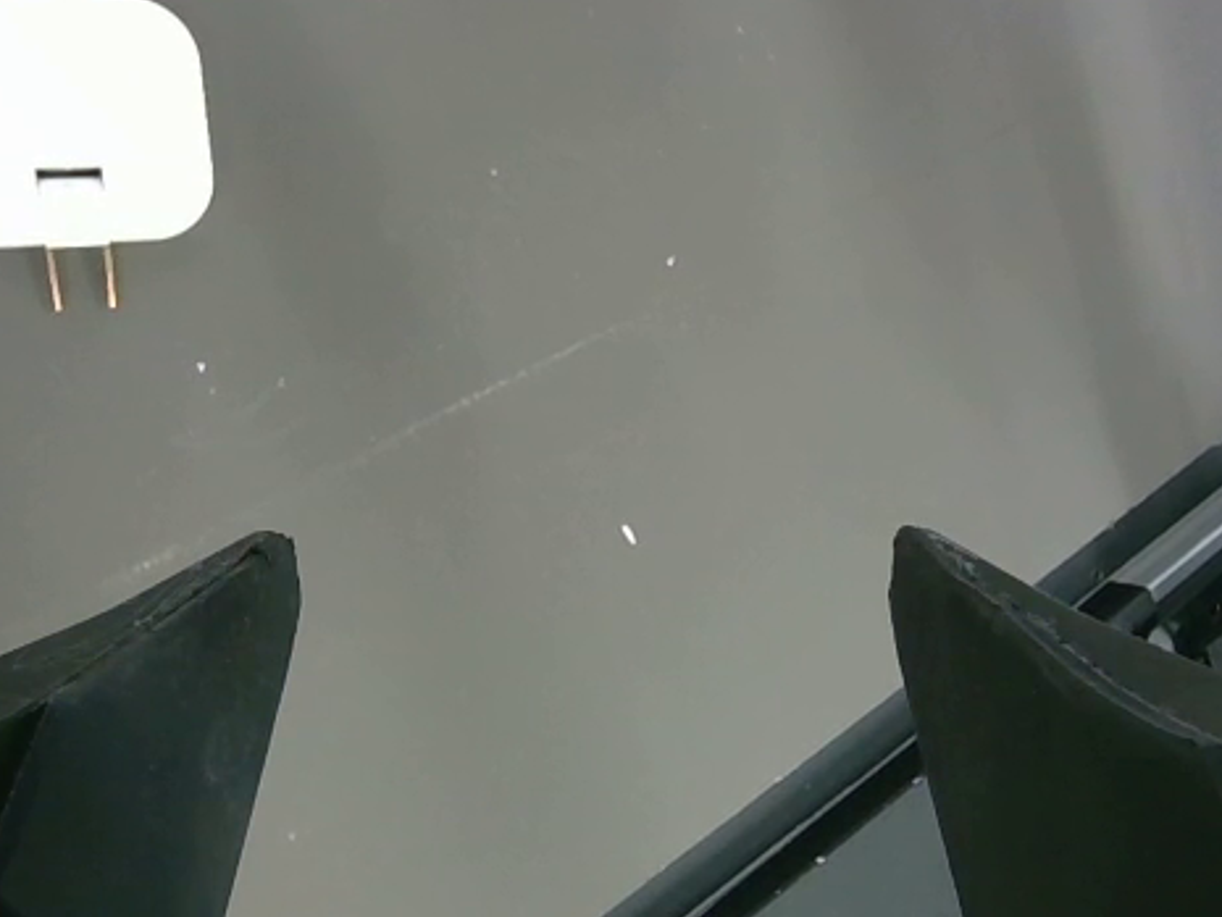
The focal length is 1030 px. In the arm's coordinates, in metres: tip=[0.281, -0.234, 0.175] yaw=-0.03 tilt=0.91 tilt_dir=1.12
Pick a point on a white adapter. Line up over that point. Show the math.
White adapter: pixel (53, 114)
Where the gripper would land: (335, 460)
Gap right in the picture ~ -0.069 m
Gap up in the picture ~ 0.086 m
Picture right, in the arm's axes = (cos(yaw), sin(yaw)) = (cos(-0.03), sin(-0.03)) = (1.000, -0.030)
Picture up, in the arm's axes = (-sin(yaw), cos(yaw)) = (0.030, 1.000)
Move = gap right * picture right + gap up * picture up = -0.069 * (1.000, -0.030) + 0.086 * (0.030, 1.000) = (-0.066, 0.088) m
Target = tip + move = (0.281, -0.234) + (-0.066, 0.088) = (0.215, -0.146) m
Length of the move = sqrt((-0.066)**2 + 0.088**2) = 0.110 m
Already lined up (within 0.02 m)? 0.110 >= 0.02, so no
